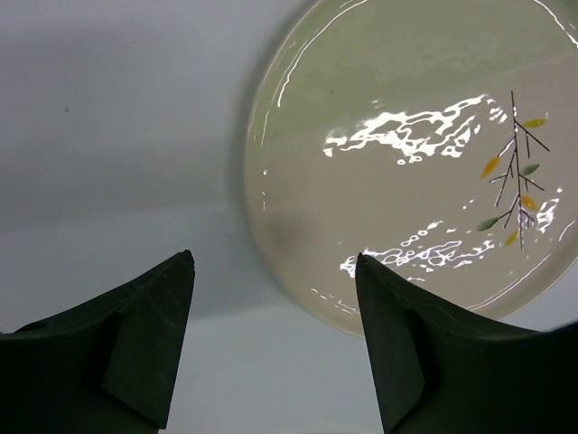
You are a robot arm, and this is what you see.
**Question:** is the point at (55, 319) more distant from the lens than the point at (32, 65)
True or false?
**Answer:** false

**Question:** Point to a green-segment plate.
**Answer:** (406, 172)

**Question:** is the point at (66, 392) nearer to camera compared to the point at (535, 237)
True or false?
**Answer:** true

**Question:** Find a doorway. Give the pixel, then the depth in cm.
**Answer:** I don't see any doorway in this image.

